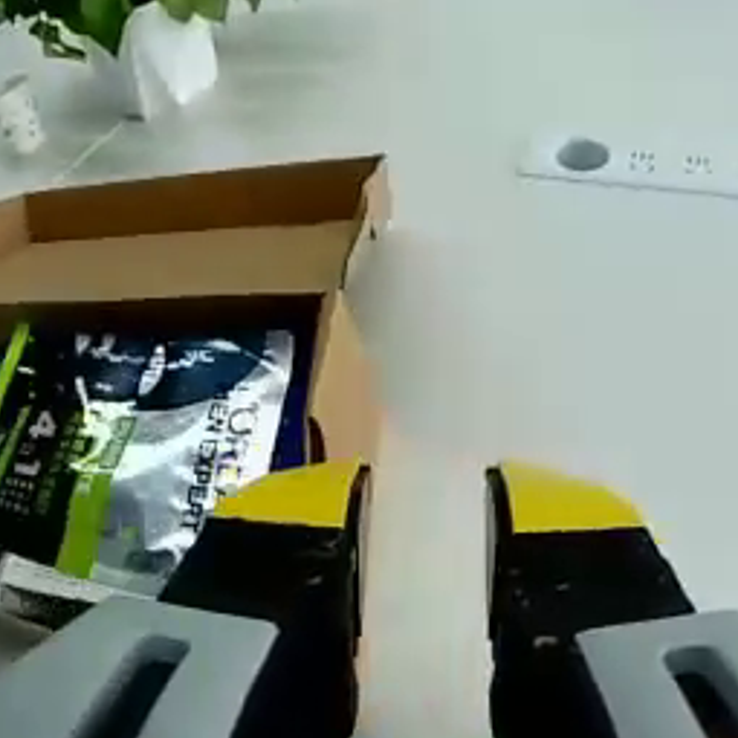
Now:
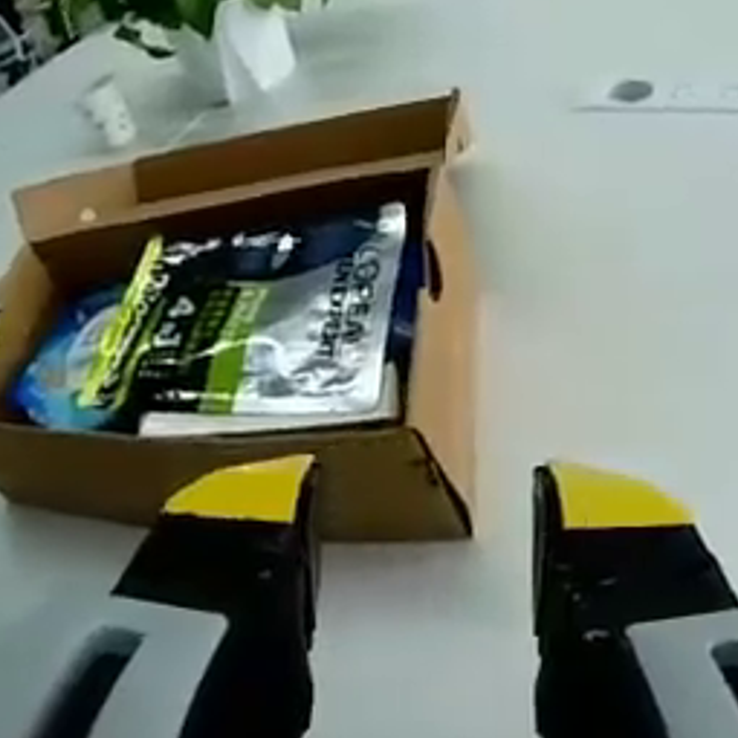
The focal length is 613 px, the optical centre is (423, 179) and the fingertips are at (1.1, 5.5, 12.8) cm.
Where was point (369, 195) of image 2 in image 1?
[255, 316]
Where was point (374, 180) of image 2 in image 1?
[263, 299]
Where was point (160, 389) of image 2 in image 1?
[20, 524]
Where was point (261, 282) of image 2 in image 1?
[128, 409]
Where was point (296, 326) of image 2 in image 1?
[162, 473]
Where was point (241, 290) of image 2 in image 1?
[106, 416]
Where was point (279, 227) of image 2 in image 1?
[152, 342]
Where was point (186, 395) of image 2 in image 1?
[45, 537]
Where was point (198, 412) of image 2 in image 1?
[56, 564]
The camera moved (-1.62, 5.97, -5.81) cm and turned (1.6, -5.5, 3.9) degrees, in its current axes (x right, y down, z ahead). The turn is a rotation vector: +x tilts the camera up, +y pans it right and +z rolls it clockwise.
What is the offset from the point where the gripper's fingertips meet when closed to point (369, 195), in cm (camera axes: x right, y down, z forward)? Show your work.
In image 1: (255, 316)
Lens distortion: small
Without the rotation = (255, 316) rotated by (-1.6, 5.5, -3.9) degrees = (326, 340)
Disparity in y = 340 - 195 = 145 px
Pixels from centre = 340 - 179 = 161 px
Depth = (focal length * move down - pixels from centre * move ahead) / disparity = (613 * 5.97 - 161 * (-5.81)) / 145 = (3659.61 - (-935.41)) / 145 = 4595.02 / 145 = 31.7 cm
Right of the camera = (x - centre x) * depth / focal length = (369 - 423) * 31.7 / 613 = -2.8 cm
Down from the camera = (y - centre y) * depth / focal length = (195 - 179) * 31.7 / 613 = 0.8 cm
From the fingertips = (right, down, depth) - fingertips = (-2.8, 0.8, 31.7) - (1.1, 5.5, 12.8) = (-3.9, -4.7, 18.9) cm
Between the fingers? no
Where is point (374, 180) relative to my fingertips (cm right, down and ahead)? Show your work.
In image 1: (263, 299)
Lens distortion: small
Without the rotation = (263, 299) rotated by (-1.6, 5.5, -3.9) degrees = (333, 323)
Disparity in y = 323 - 180 = 143 px
Pixels from centre = 323 - 179 = 144 px
Depth = (focal length * move down - pixels from centre * move ahead) / disparity = (613 * 5.97 - 144 * (-5.81)) / 143 = (3659.61 - (-836.64)) / 143 = 4496.25 / 143 = 31.4 cm
Right of the camera = (x - centre x) * depth / focal length = (374 - 423) * 31.4 / 613 = -2.5 cm
Down from the camera = (y - centre y) * depth / focal length = (180 - 179) * 31.4 / 613 = 0.1 cm
From the fingertips = (right, down, depth) - fingertips = (-2.5, 0.1, 31.4) - (1.1, 5.5, 12.8) = (-3.6, -5.4, 18.6) cm
Between the fingers? no
